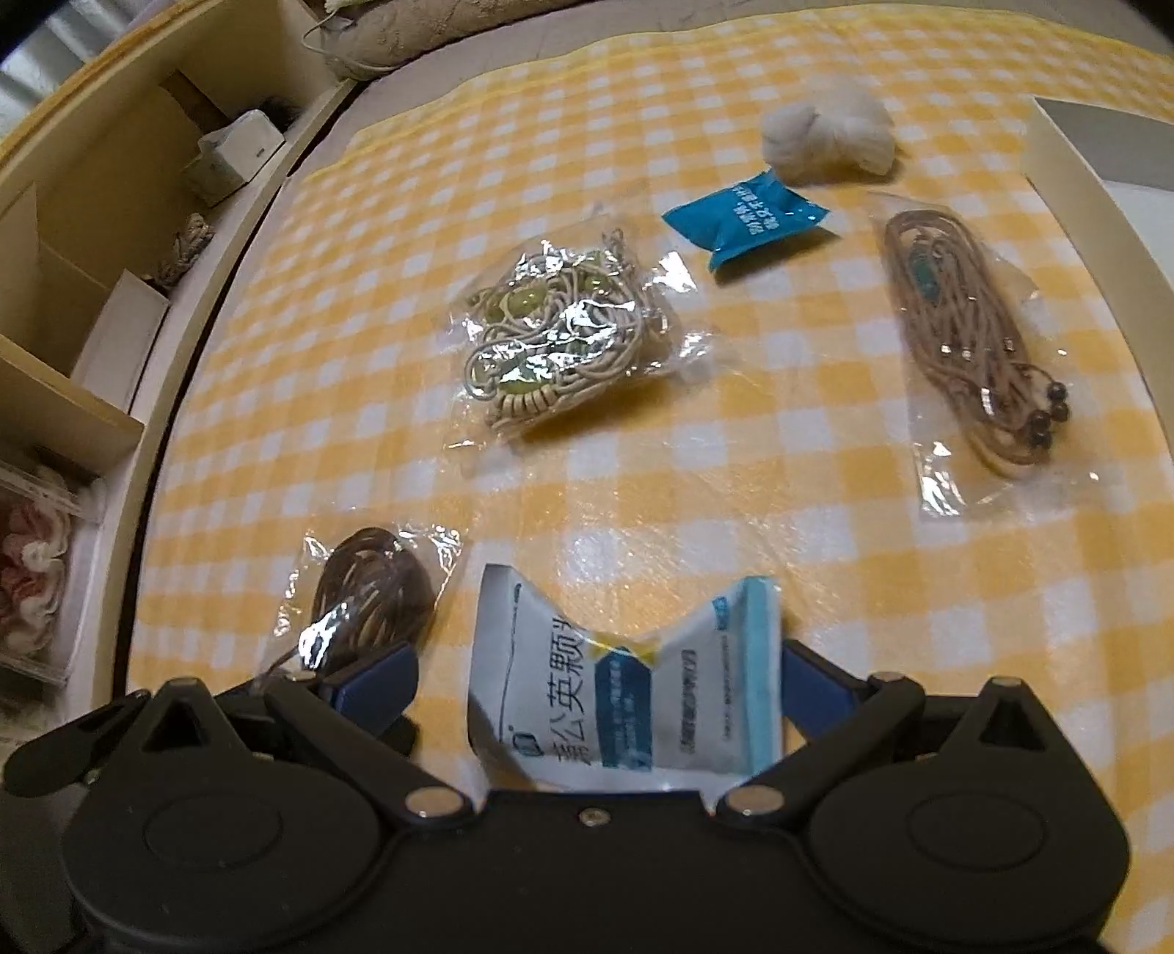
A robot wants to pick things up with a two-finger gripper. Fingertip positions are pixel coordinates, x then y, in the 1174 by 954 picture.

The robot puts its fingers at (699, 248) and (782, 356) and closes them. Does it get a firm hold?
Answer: No

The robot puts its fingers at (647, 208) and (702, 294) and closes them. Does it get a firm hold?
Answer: No

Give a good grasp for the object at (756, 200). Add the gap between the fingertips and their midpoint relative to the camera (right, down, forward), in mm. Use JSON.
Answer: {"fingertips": [[715, 185], [797, 260]], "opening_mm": 73, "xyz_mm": [72, -135, 222]}

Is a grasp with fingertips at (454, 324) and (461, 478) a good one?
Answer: No

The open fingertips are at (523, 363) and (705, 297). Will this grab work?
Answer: No

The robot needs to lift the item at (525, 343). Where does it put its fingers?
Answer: [[470, 412], [684, 333]]

